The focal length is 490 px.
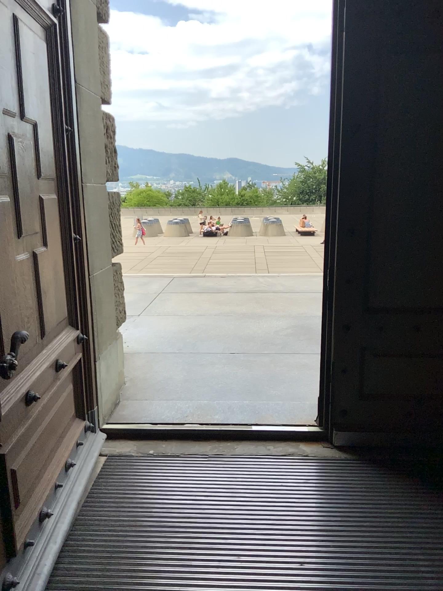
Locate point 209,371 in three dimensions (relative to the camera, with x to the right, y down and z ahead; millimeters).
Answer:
(-100, 622, 3916)

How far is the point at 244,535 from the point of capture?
211 centimetres

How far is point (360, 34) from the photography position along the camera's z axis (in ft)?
7.90

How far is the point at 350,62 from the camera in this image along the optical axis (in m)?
2.42

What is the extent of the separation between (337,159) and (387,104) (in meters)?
0.36

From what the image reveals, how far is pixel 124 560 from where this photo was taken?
1.98m

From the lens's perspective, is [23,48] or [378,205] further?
[378,205]

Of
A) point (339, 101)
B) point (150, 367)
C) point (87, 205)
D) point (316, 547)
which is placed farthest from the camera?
point (150, 367)

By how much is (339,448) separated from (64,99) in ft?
7.66

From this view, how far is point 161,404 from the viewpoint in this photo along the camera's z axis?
332 centimetres

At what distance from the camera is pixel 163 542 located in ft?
6.80

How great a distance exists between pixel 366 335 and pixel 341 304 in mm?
223

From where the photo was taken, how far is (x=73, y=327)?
97.0 inches

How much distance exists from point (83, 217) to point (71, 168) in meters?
0.28

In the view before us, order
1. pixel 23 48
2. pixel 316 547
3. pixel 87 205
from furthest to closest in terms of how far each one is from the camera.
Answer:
pixel 87 205 > pixel 316 547 > pixel 23 48

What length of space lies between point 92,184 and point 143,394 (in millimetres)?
1520

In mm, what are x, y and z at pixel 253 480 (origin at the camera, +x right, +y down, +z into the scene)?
(161, 954, 2510)

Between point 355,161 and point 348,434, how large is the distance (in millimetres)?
1515

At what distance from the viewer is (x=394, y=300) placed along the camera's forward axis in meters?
2.67

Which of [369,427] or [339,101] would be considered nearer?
[339,101]

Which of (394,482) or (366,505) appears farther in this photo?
(394,482)

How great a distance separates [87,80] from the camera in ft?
8.62

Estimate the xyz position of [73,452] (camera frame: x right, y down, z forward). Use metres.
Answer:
(-0.74, 0.79, 2.43)
